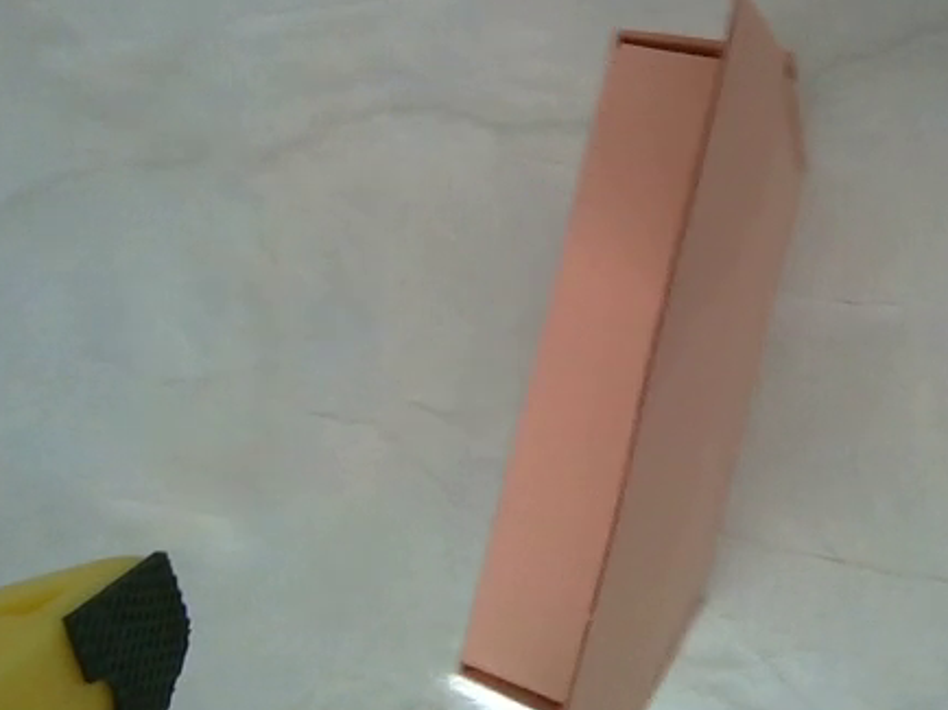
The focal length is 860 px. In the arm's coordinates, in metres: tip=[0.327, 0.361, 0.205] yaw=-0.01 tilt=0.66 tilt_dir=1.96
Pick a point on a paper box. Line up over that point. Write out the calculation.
Paper box: pixel (643, 405)
Where the gripper would land: (774, 461)
Error right in the picture ≈ -0.012 m
Error up in the picture ≈ 0.020 m
Picture right, in the arm's axes = (cos(yaw), sin(yaw)) = (cos(-0.01), sin(-0.01)) = (1.000, -0.010)
Picture up, in the arm's axes = (-sin(yaw), cos(yaw)) = (0.010, 1.000)
Move = error right × picture right + error up × picture up = -0.012 × (1.000, -0.010) + 0.020 × (0.010, 1.000) = (-0.012, 0.020) m
Goal = tip + move = (0.327, 0.361) + (-0.012, 0.020) = (0.315, 0.381) m
Length of the move = √((-0.012)² + 0.020²) = 0.023 m
Already lined up (within 0.02 m)? 0.023 ≥ 0.02, so no
